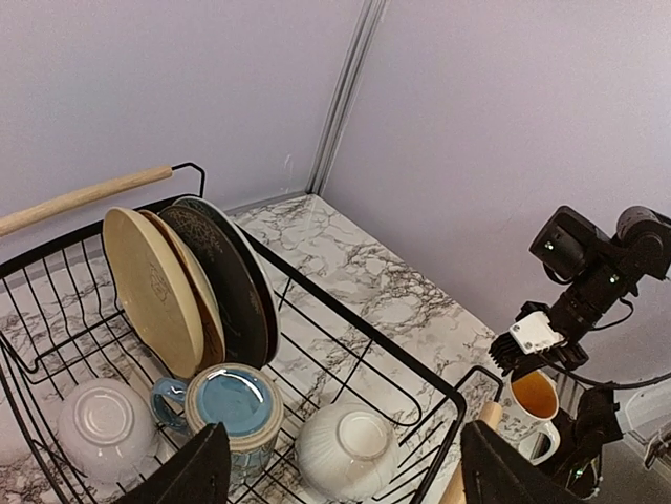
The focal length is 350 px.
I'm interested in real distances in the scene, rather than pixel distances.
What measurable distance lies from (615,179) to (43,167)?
2.916ft

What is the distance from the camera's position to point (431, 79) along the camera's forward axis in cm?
62.7

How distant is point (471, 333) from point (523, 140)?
37.0 cm

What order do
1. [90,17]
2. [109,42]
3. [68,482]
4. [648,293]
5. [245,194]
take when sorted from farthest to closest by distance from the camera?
[245,194] → [648,293] → [109,42] → [90,17] → [68,482]

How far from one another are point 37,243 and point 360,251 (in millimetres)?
607

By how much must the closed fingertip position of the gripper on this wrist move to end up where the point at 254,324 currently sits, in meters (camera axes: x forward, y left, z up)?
(0.242, 0.086, -0.010)

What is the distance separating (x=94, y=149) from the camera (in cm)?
42.4

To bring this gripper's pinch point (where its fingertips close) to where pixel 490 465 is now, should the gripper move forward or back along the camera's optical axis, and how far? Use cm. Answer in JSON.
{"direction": "back", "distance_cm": 2.2}

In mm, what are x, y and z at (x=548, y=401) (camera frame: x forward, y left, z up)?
(397, -280, -191)

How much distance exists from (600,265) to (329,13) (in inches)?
25.06

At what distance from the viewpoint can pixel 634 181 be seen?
43.7 cm

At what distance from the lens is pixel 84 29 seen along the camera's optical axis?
0.307 m

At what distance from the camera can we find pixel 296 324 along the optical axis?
0.531 metres

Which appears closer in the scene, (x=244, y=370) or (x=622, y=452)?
(x=244, y=370)

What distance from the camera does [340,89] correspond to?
2.431 ft

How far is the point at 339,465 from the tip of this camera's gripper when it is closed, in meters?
0.256

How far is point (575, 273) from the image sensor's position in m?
0.338

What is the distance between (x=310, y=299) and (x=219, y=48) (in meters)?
0.443

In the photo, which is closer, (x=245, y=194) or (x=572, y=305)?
(x=572, y=305)

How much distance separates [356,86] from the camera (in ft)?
2.427

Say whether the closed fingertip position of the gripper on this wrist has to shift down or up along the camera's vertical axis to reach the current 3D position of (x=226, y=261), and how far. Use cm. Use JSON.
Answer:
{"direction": "up", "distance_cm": 5.1}

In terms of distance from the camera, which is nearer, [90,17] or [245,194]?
[90,17]

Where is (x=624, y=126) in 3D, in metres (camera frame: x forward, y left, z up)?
(0.423, -0.461, 0.217)

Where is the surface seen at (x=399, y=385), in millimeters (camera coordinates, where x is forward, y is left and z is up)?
(496, -86, -186)

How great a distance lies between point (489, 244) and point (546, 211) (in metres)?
0.136

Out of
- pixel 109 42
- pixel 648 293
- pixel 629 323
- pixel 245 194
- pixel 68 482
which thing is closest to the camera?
pixel 68 482

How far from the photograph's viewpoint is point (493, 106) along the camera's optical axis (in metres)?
0.567
